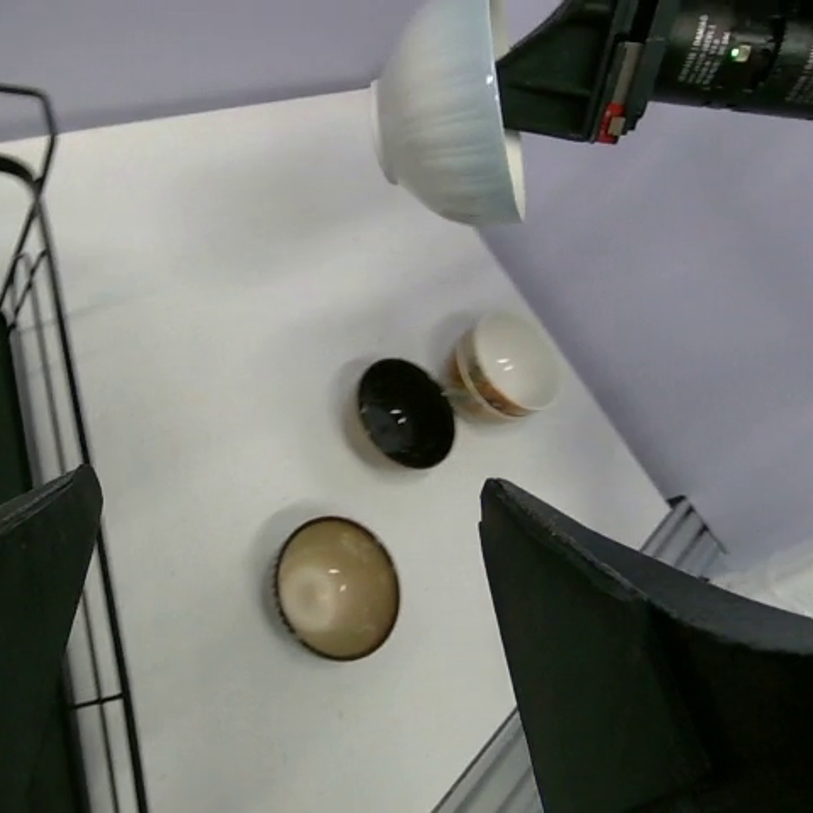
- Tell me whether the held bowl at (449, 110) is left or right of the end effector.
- Right.
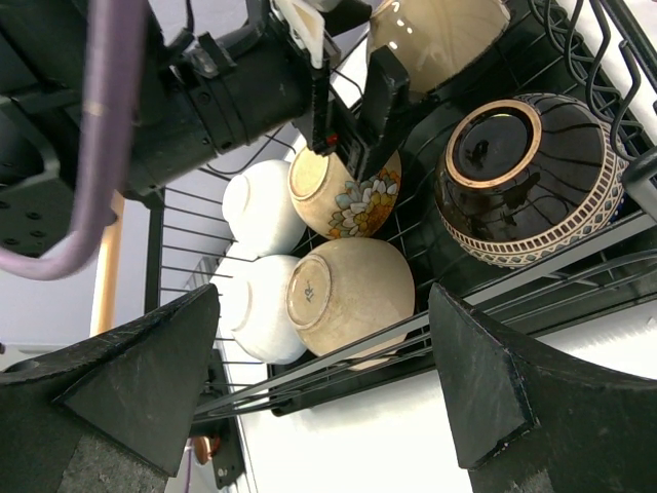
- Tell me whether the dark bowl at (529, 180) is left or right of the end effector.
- Right.
